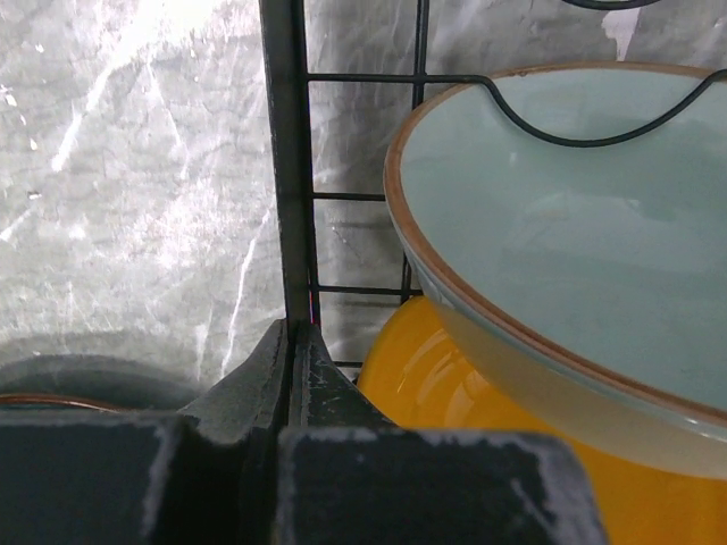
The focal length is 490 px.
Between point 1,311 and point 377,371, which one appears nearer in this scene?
point 377,371

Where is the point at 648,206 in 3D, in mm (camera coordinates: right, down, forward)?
(79, -19, 145)

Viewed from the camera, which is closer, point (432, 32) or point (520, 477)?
point (520, 477)

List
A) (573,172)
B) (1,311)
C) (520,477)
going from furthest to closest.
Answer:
(1,311) → (573,172) → (520,477)

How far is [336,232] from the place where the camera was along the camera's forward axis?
189 mm

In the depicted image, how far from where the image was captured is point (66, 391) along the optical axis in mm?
231

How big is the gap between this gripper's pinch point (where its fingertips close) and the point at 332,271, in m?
0.05

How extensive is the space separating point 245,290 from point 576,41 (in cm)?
14.6

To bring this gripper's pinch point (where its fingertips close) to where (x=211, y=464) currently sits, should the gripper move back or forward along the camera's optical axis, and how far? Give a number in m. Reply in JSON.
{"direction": "back", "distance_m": 0.107}

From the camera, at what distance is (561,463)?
0.111 feet

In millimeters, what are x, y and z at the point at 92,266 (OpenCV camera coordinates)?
(-113, -3, 194)

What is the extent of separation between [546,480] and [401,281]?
168 mm

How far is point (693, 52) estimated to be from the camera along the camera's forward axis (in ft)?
0.52

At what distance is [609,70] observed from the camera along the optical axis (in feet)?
0.48

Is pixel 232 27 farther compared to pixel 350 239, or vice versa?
pixel 350 239

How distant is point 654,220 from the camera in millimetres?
142

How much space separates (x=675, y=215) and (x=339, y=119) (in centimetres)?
10.3

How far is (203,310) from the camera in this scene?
20.7 cm

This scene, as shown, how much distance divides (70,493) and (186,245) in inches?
6.74

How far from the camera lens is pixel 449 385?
0.16 m

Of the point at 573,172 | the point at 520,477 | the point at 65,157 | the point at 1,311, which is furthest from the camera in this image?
the point at 1,311

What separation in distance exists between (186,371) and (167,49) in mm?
141

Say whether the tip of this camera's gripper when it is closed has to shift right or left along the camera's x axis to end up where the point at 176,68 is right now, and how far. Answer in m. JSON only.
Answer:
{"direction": "left", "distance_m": 0.042}

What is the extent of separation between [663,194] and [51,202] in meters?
0.21

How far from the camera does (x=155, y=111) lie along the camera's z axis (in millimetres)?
163

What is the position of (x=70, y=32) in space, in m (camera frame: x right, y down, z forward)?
(-0.095, -0.078, 0.150)

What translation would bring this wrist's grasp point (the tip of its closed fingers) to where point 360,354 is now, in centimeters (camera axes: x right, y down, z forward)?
(1.8, 1.8, 7.2)
